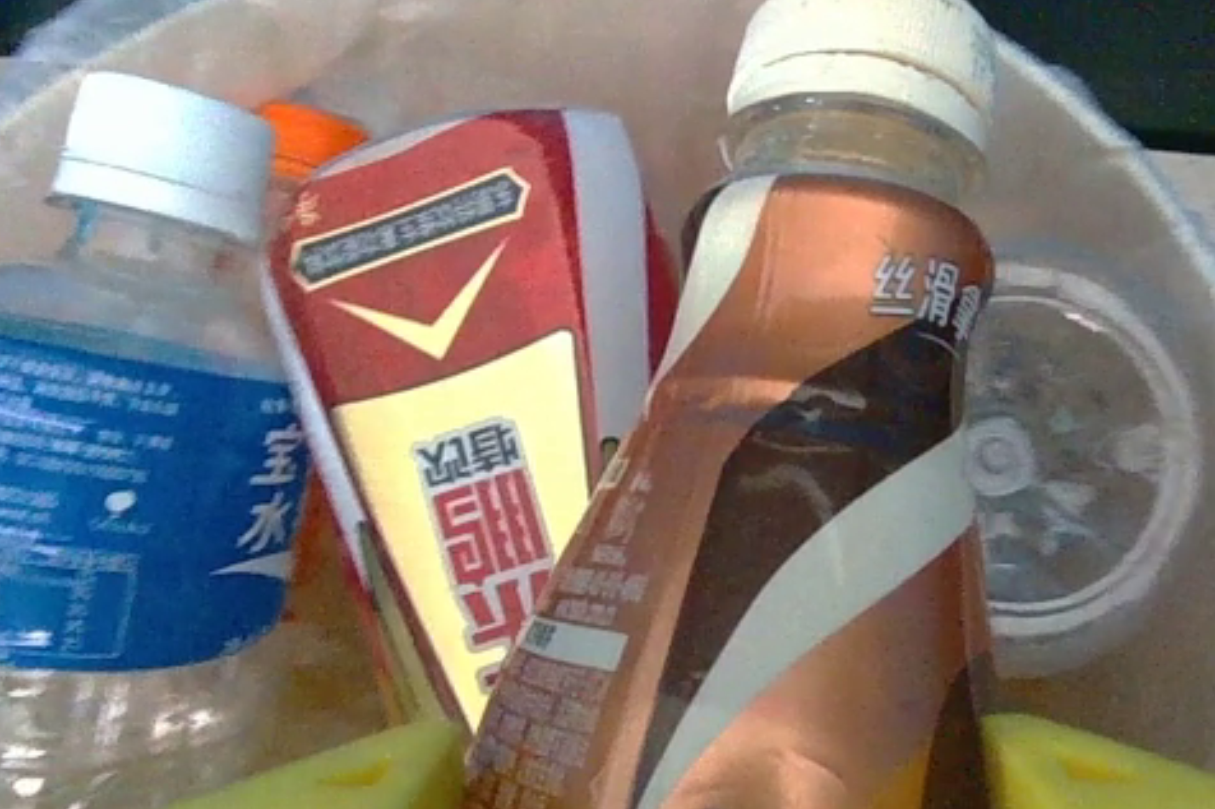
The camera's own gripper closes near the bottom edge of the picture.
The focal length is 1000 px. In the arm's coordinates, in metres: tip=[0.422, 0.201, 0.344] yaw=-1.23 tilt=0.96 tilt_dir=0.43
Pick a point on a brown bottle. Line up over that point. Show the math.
Brown bottle: pixel (731, 800)
Where the gripper would land: (718, 771)
Error right in the image ≈ 0.003 m
Error up in the image ≈ -0.004 m
Image right, in the arm's axes = (cos(yaw), sin(yaw)) = (cos(-1.23), sin(-1.23)) = (0.334, -0.942)
Image up, in the arm's axes = (-sin(yaw), cos(yaw)) = (0.942, 0.334)
Move = error right * image right + error up * image up = 0.003 * (0.334, -0.942) + (-0.004) * (0.942, 0.334) = (-0.003, -0.004) m
New position = tip + move = (0.422, 0.201) + (-0.003, -0.004) = (0.419, 0.197) m
Distance to move = sqrt((-0.003)^2 + (-0.004)^2) = 0.005 m
Lined up already (within 0.02 m)? 0.005 < 0.02, so yes
